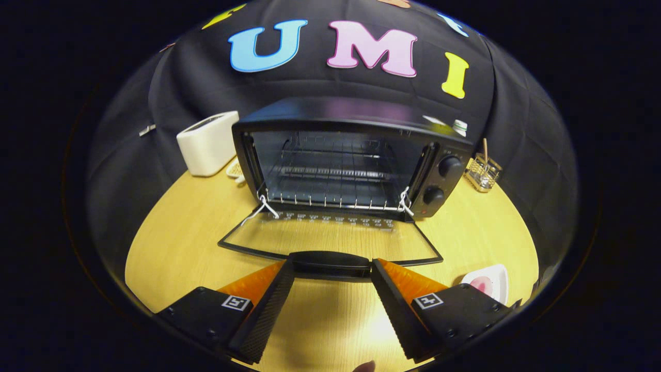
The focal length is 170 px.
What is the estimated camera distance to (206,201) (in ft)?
1.062

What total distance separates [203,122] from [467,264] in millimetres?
798

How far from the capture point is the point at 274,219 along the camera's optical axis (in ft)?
0.976

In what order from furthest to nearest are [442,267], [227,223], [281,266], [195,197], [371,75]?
[371,75]
[195,197]
[227,223]
[442,267]
[281,266]

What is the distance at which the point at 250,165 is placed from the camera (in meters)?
0.221

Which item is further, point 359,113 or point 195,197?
point 195,197

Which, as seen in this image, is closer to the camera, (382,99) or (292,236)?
(292,236)

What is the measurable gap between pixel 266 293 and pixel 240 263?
19.1cm

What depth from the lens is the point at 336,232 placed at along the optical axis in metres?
0.282

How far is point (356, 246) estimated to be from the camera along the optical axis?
0.262 metres

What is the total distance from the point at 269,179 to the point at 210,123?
0.931 ft

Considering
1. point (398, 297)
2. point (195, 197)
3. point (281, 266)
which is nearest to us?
point (398, 297)

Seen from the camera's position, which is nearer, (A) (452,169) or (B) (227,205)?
(A) (452,169)

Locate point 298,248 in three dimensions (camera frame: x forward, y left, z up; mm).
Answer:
(252, 59, -102)

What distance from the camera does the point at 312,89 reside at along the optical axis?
53.4 centimetres

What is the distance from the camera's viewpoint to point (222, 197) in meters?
0.338

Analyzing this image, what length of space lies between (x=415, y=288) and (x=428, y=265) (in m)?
0.189

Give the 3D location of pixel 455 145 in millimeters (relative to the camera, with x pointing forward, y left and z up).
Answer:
(170, -155, 69)

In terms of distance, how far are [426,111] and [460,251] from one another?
674 mm

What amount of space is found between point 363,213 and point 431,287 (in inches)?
8.01

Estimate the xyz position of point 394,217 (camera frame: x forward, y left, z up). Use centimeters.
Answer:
(27.6, -10.2, -4.9)

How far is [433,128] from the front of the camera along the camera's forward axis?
0.180 m

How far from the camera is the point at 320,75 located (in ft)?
1.607
